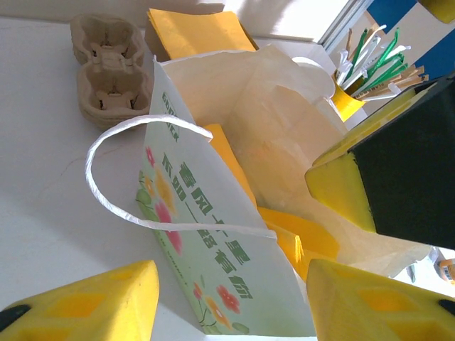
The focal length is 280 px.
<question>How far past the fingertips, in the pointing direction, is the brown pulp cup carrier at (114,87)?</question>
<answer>roughly 38.4 centimetres</answer>
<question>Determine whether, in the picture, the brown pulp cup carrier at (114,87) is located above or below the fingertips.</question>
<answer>above</answer>
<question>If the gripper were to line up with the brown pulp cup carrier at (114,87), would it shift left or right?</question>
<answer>left</answer>
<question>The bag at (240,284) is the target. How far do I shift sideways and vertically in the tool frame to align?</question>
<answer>right 0.8 centimetres, then down 9.9 centimetres</answer>
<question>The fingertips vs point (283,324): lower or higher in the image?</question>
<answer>higher</answer>
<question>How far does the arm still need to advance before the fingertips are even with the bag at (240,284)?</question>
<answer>roughly 8.5 centimetres</answer>
